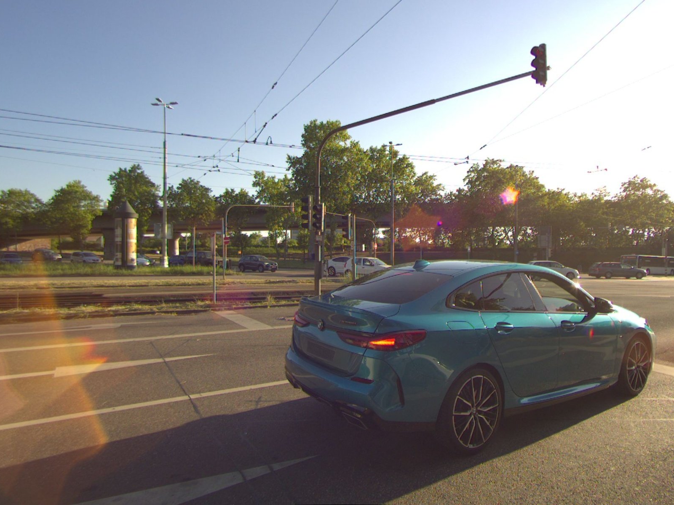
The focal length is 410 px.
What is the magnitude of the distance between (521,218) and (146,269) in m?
55.9

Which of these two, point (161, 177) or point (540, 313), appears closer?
point (540, 313)

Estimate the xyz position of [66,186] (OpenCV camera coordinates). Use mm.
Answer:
(-48027, -11298, 74683)

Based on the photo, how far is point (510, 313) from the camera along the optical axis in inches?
135

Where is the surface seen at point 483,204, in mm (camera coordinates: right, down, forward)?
(24341, -7669, 68132)

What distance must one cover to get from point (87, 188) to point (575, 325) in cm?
8829

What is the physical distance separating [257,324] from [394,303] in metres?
5.86

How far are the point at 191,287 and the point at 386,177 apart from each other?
128 ft

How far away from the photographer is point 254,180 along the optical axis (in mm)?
54663

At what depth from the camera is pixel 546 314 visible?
12.0 feet

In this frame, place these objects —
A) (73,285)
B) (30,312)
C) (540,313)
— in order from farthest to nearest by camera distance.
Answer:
1. (73,285)
2. (30,312)
3. (540,313)

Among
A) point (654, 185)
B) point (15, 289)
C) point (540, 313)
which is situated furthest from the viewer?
point (654, 185)

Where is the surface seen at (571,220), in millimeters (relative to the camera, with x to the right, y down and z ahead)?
(37169, -4807, 65008)

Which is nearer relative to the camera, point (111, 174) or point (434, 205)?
point (111, 174)

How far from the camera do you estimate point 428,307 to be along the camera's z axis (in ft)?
10.5

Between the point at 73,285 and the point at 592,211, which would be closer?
the point at 73,285

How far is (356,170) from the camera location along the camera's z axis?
158 feet

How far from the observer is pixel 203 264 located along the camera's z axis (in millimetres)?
33988

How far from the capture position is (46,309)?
9919 millimetres

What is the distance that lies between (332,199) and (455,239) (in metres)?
32.3

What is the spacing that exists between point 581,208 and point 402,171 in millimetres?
37586

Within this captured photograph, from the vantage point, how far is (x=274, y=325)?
8.57 m

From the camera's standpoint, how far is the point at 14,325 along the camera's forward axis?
27.5 feet
